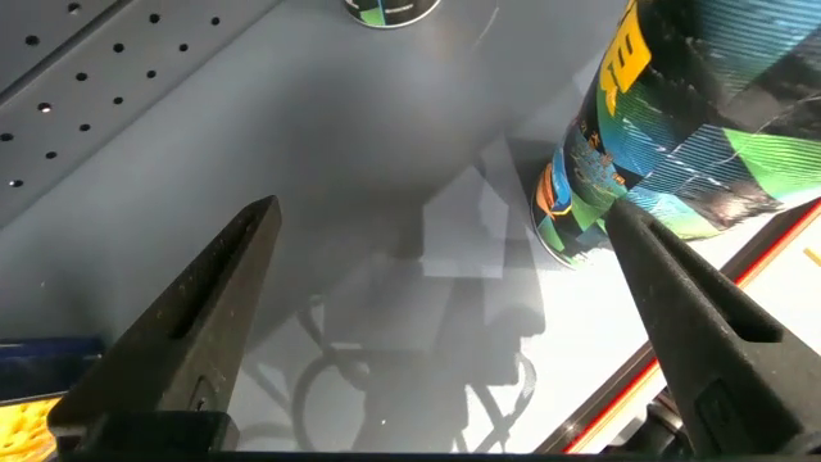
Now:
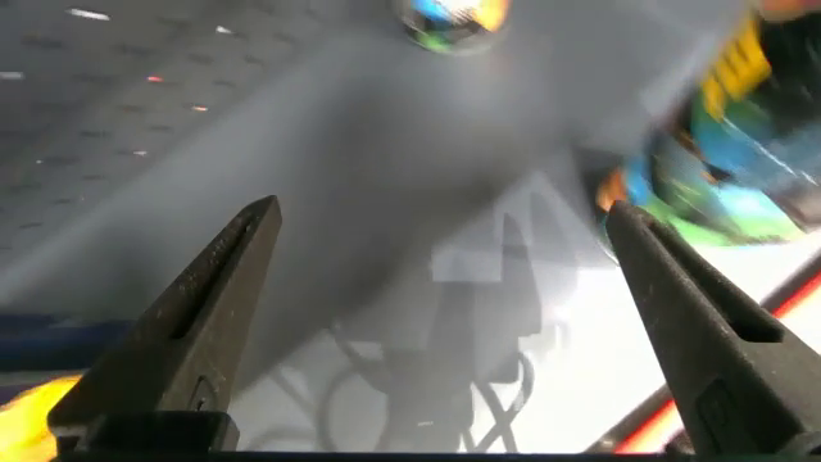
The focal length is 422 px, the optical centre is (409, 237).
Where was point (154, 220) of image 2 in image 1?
[85, 226]
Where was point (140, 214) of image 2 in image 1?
[69, 221]
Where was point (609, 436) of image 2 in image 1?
[571, 422]
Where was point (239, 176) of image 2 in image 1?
[173, 173]
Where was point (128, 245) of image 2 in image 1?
[59, 255]
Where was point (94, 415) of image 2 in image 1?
on the gripper
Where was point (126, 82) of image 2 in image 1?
[31, 76]
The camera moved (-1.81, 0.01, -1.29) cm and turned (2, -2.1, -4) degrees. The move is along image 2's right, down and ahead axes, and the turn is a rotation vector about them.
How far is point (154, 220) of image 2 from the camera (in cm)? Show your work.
In image 1: (85, 226)
Lens distortion: small
Corrected for the turn = (85, 226) rotated by (-2, 2.1, 4) degrees = (110, 219)
Shift in x = 110 − 154 = -44 px
Pixels from centre = 110 − 409 = -299 px
Depth = (focal length × move right − pixels from centre × move ahead) / shift = (422 × (-1.81) − (-299) × (-1.29)) / (-44) = (-763.82 − 385.71) / (-44) = -1149.53 / (-44) = 26.1 cm
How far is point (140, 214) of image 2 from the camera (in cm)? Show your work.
In image 1: (69, 221)
Lens distortion: small
Corrected for the turn = (69, 221) rotated by (-2, 2.1, 4) degrees = (96, 214)
Shift in x = 96 − 140 = -44 px
Pixels from centre = 96 − 409 = -313 px
Depth = (focal length × move right − pixels from centre × move ahead) / shift = (422 × (-1.81) − (-313) × (-1.29)) / (-44) = (-763.82 − 403.77) / (-44) = -1167.59 / (-44) = 26.5 cm
